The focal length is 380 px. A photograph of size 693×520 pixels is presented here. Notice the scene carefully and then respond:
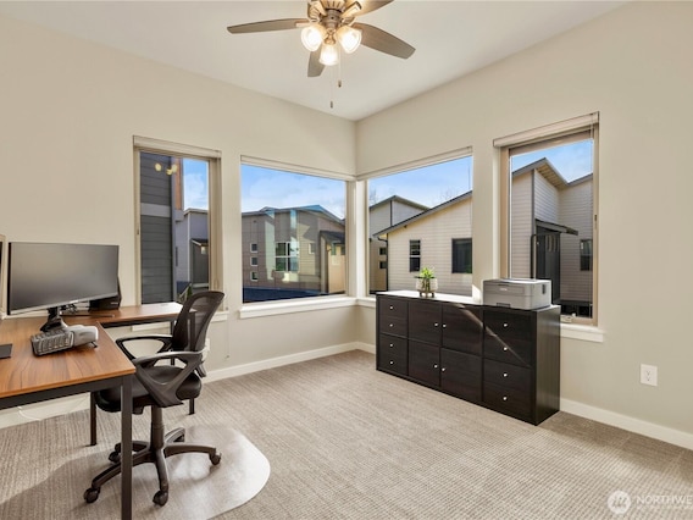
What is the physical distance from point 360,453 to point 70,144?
10.2ft

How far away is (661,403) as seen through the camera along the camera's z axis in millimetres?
2631

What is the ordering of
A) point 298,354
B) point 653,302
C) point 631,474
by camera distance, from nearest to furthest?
point 631,474, point 653,302, point 298,354

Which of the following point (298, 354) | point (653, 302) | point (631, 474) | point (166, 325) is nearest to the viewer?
point (631, 474)

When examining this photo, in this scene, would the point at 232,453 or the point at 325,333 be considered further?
the point at 325,333

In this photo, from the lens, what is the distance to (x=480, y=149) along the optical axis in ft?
11.9

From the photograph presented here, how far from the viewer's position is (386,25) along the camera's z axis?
2839 millimetres

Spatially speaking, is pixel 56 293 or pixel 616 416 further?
pixel 616 416

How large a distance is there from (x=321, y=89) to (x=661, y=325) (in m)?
3.46

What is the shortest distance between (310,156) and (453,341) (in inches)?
101

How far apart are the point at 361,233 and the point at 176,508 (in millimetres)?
3689

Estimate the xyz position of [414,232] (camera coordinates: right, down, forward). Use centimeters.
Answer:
(77, -32, 446)

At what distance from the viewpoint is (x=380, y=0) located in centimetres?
200

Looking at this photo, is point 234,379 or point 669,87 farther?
point 234,379

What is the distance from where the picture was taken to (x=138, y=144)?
10.7ft

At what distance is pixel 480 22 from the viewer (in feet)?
9.33

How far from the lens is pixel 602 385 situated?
2890mm

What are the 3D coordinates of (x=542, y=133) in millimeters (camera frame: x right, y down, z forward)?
(1587, -1028, 3197)

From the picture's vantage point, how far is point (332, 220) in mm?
4879

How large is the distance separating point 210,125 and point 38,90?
133 cm

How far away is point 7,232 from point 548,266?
13.8 feet

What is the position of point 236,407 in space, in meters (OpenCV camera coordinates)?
(-0.89, 1.18, 3.05)

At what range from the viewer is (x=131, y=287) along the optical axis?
10.5ft
